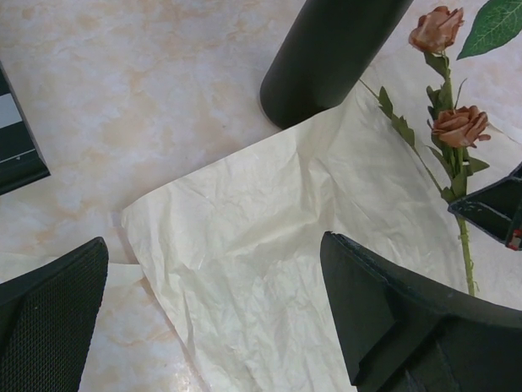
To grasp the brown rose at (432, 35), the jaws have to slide right.
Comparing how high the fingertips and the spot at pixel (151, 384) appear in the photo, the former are higher.
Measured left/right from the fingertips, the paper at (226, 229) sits 0.3 in right.
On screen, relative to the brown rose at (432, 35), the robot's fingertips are lower.
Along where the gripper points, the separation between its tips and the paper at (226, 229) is 5.7 in.
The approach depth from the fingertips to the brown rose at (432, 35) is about 12.2 in.
